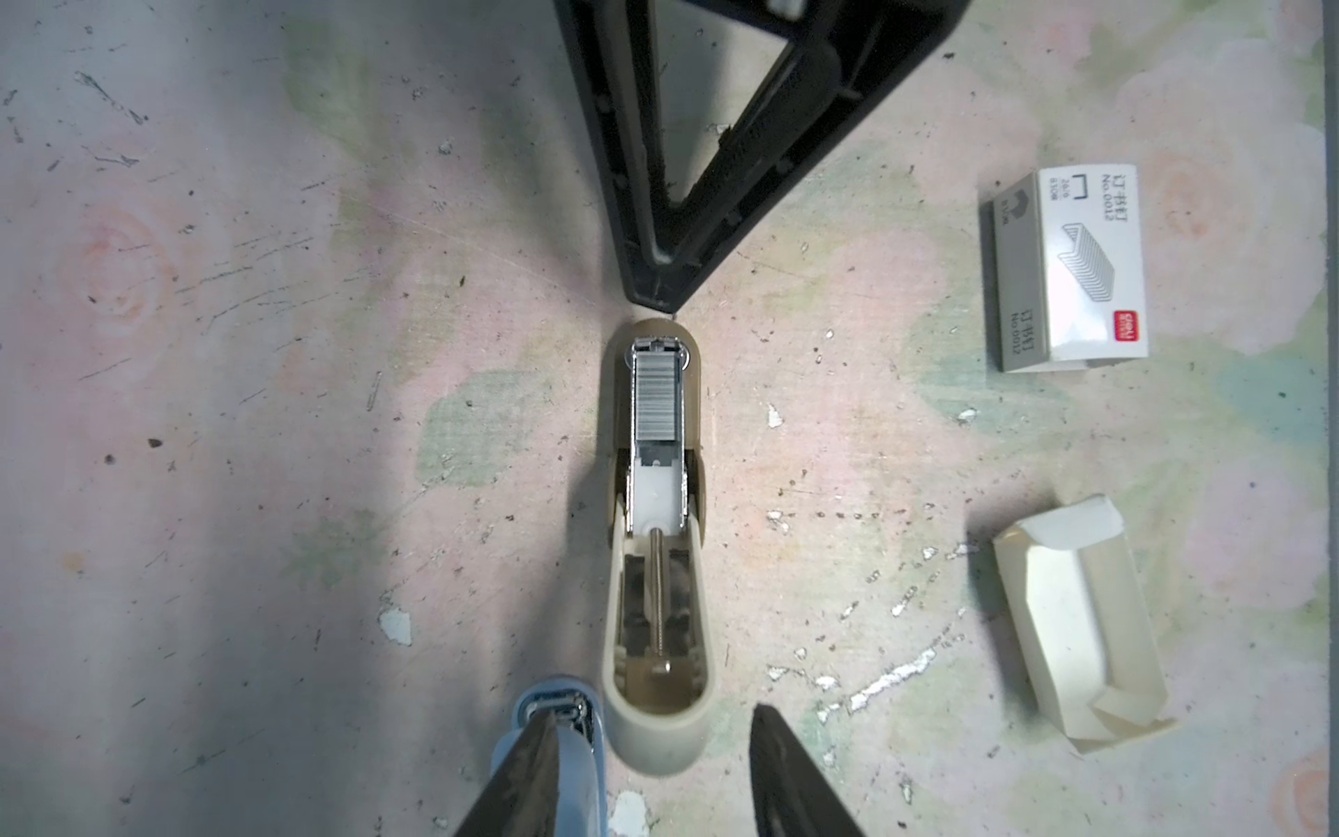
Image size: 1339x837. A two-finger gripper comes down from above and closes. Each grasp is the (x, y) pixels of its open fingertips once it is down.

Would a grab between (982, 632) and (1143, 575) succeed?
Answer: Yes

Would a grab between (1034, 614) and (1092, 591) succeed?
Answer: No

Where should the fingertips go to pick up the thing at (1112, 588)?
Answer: [[979, 642], [1153, 588]]

